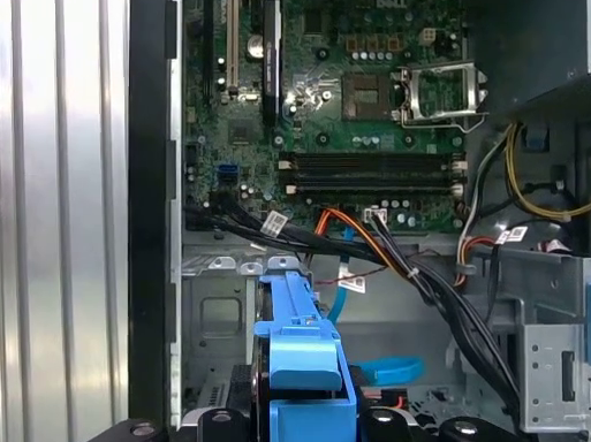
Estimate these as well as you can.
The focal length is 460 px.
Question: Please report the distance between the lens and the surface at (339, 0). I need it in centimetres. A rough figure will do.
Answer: 40

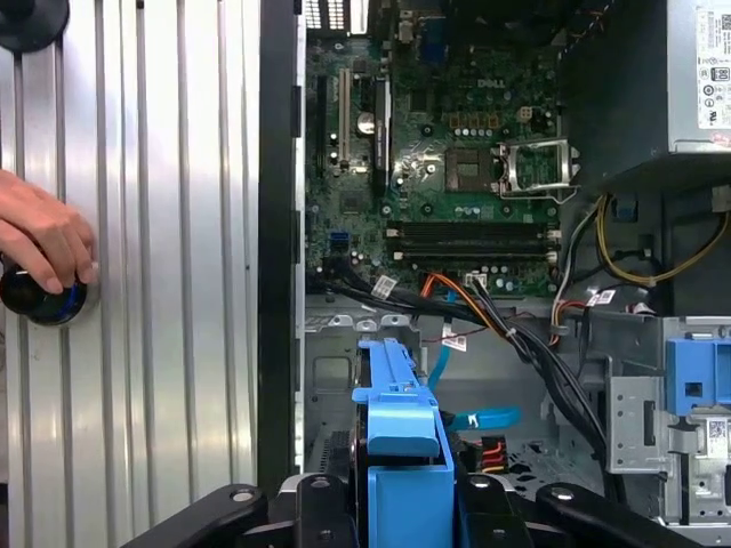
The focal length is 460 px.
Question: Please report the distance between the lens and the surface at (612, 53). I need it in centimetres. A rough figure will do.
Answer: 35

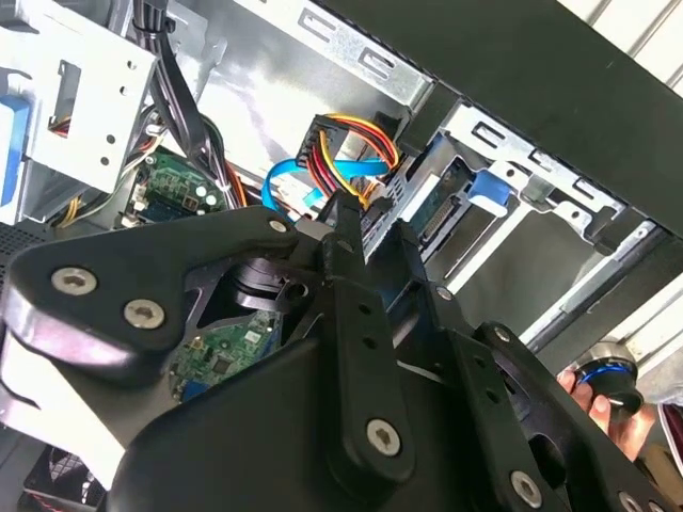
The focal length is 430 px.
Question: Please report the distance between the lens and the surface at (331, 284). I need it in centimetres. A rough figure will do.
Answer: 10

